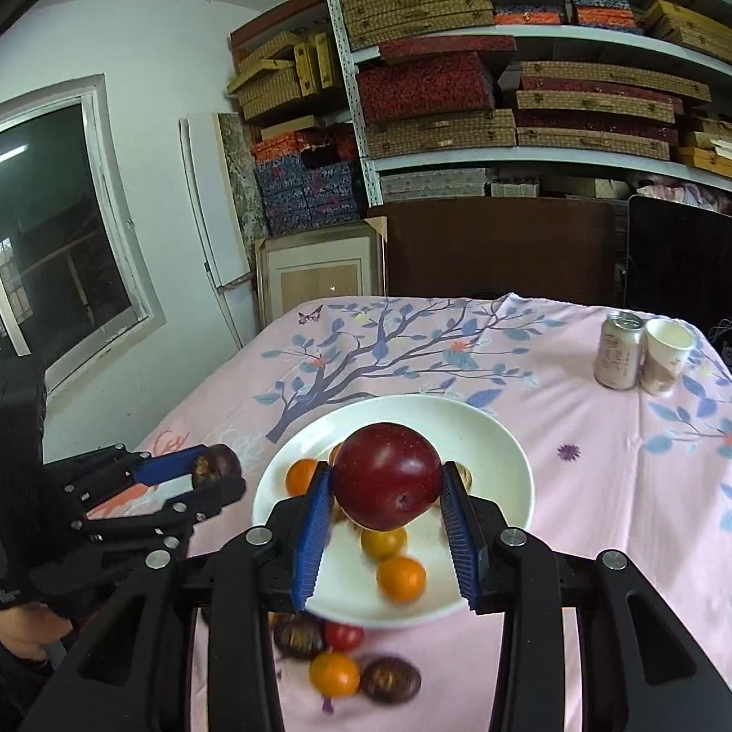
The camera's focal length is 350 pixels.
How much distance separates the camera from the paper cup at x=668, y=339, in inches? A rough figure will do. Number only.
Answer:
13
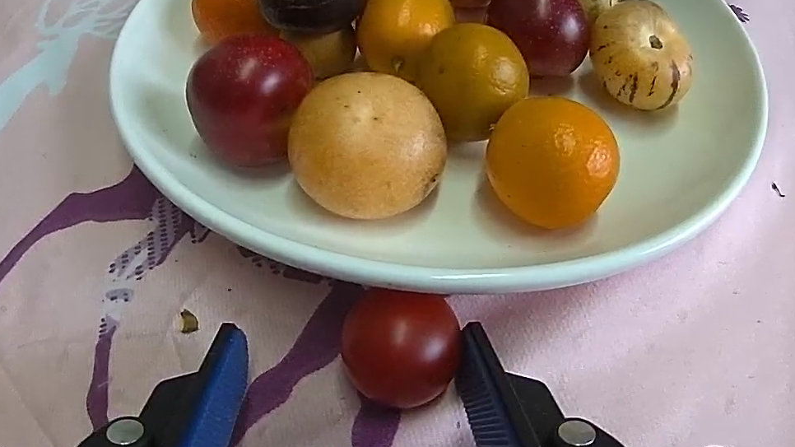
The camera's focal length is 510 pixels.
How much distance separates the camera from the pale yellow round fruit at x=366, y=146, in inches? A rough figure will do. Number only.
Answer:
5
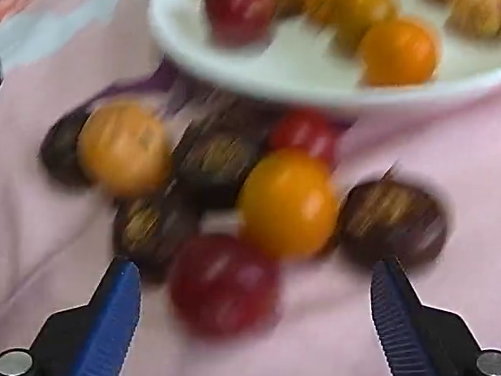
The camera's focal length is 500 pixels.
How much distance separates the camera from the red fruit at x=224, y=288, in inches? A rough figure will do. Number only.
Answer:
6
